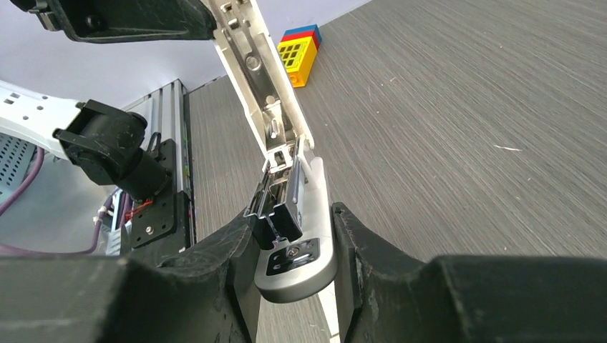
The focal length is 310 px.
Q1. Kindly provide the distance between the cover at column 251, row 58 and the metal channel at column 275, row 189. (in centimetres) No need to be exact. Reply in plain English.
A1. The cover at column 251, row 58 and the metal channel at column 275, row 189 sit about 7 cm from each other.

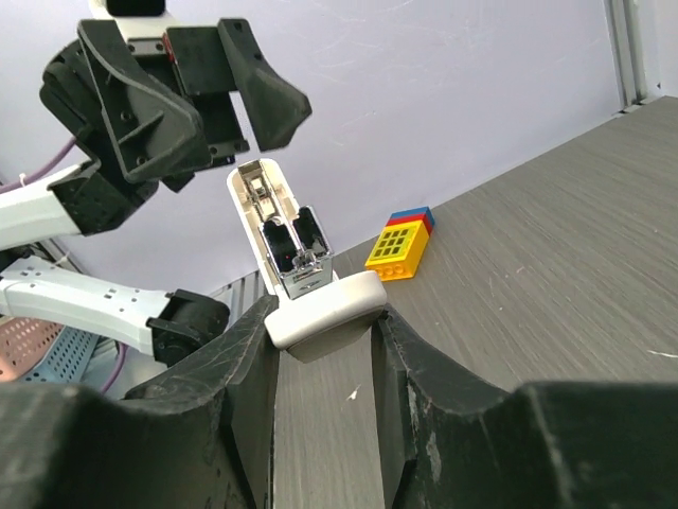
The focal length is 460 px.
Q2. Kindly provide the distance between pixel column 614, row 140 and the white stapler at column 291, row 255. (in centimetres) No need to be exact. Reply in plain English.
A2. Pixel column 614, row 140 and the white stapler at column 291, row 255 sit about 72 cm from each other.

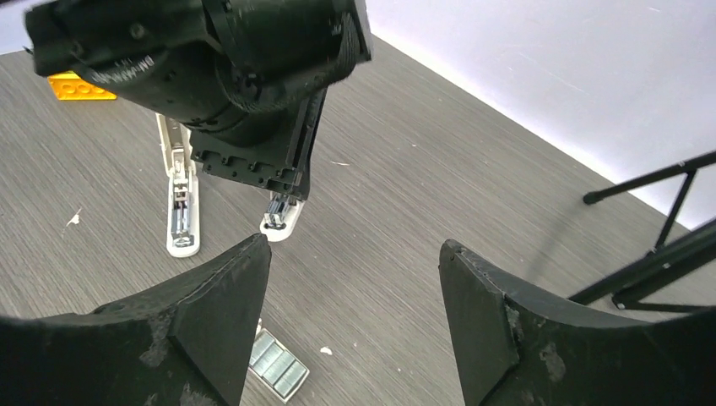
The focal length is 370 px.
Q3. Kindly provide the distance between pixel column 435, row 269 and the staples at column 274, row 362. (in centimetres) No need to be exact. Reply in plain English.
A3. Pixel column 435, row 269 and the staples at column 274, row 362 sit about 19 cm from each other.

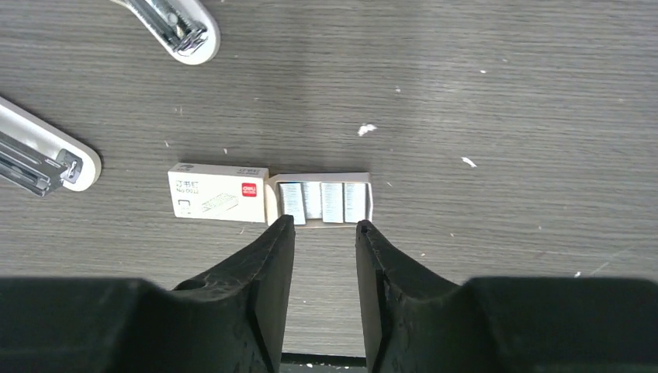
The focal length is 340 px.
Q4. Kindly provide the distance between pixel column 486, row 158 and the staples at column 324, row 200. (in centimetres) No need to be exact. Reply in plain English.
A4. Pixel column 486, row 158 and the staples at column 324, row 200 sit about 10 cm from each other.

